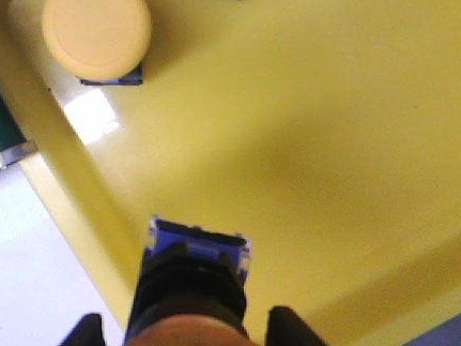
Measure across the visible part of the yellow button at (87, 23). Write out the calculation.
Actual span ≈ 3.8 cm
Edges: (42, 23), (150, 23)
Apparent span = 150 - 42 = 108 px
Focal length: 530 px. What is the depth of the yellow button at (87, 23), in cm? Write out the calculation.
Distance = focal length × actual span / apparent span = 530 × 3.8 / 108 = 18.6 cm
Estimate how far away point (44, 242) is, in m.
0.279
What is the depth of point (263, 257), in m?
0.284
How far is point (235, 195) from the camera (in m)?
0.277
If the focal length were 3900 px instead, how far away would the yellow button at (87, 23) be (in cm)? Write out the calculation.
Distance = focal length × actual span / apparent span = 3900 × 3.8 / 108 = 137.2 cm
